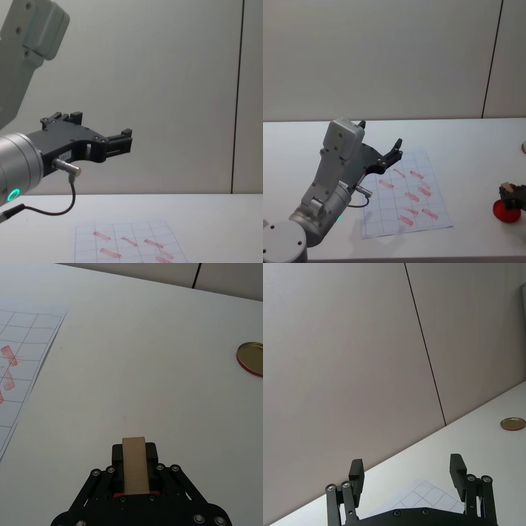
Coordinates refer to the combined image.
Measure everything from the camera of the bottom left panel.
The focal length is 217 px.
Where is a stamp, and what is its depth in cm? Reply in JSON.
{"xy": [134, 473], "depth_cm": 15.6}
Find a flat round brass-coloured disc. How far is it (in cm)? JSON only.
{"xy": [261, 360], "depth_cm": 31.0}
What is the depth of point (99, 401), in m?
0.27
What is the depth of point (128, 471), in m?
0.16
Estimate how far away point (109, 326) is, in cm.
33.5
